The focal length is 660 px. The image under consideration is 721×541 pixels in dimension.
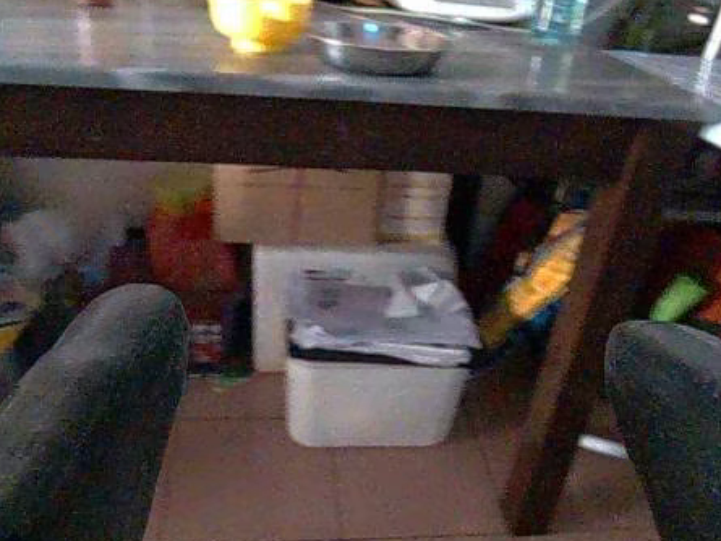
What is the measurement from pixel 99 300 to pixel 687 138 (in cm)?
77.3

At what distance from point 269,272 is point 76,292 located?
0.375 m

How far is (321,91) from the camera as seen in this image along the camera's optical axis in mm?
643

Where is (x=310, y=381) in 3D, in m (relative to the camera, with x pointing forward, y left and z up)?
(1.110, 0.084, -0.187)

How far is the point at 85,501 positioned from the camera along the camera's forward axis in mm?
67

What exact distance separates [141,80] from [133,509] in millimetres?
602

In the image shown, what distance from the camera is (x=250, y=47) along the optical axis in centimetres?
71.8

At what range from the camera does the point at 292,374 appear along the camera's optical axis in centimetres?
111.9

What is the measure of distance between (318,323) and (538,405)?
37.0cm

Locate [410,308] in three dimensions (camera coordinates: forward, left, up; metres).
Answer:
(1.138, -0.087, -0.066)

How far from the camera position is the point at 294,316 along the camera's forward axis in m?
1.104

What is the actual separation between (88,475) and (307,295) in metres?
1.092

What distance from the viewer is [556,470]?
39.36 inches

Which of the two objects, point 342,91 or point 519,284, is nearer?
point 342,91

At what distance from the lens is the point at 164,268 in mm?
1270

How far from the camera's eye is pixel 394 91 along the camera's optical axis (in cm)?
65.1

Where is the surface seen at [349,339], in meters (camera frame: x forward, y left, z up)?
(1.067, 0.018, -0.112)

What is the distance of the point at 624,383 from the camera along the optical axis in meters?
0.096

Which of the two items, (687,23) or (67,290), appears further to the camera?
(67,290)

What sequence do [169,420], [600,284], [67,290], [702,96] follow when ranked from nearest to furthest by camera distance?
[169,420] → [702,96] → [600,284] → [67,290]

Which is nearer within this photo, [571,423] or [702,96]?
[702,96]

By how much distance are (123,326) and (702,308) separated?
1354 mm

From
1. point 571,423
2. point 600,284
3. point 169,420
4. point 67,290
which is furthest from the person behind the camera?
point 67,290
